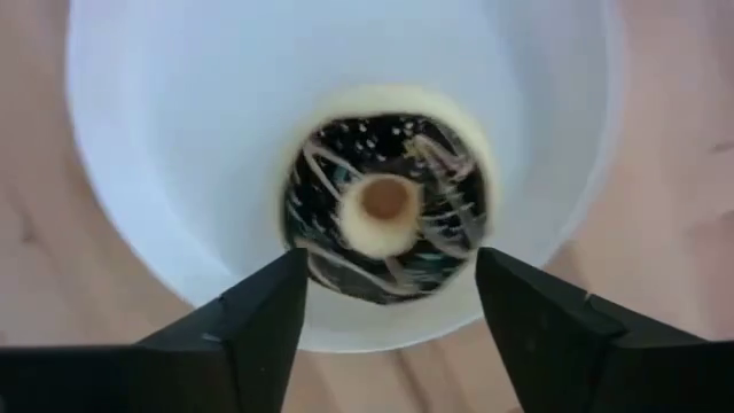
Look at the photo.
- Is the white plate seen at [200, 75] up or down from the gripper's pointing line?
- up
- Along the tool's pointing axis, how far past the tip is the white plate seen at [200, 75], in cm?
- 6.0 centimetres
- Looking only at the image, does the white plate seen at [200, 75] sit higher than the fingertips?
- yes
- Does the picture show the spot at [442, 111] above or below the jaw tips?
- above
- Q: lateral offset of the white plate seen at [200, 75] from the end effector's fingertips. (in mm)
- left: 76 millimetres
